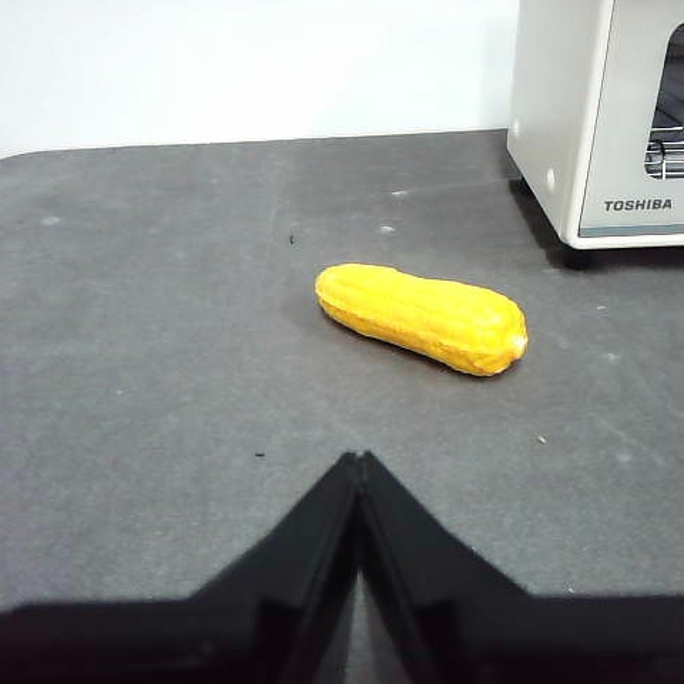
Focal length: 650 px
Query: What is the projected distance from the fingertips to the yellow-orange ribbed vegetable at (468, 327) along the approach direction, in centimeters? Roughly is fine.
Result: 20 centimeters
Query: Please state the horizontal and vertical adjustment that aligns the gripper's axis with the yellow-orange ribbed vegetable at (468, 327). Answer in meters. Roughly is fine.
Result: 0.06 meters to the right, then 0.04 meters down
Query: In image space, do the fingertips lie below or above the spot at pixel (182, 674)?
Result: above
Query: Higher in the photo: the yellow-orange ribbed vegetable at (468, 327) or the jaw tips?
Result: the yellow-orange ribbed vegetable at (468, 327)
